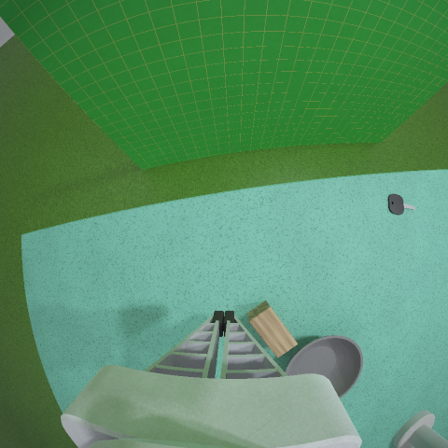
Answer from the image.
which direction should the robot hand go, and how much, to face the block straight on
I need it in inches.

right: 1.6 and down: 1.2

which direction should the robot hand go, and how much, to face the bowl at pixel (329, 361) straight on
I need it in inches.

right: 4.7 and down: 3.8

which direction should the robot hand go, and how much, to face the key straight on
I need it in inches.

right: 8.8 and up: 3.5

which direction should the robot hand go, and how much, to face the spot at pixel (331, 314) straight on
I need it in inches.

right: 4.6 and down: 1.5

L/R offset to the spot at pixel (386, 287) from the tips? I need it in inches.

right: 7.8

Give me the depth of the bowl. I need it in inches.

8.3

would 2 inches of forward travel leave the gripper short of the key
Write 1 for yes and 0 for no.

1

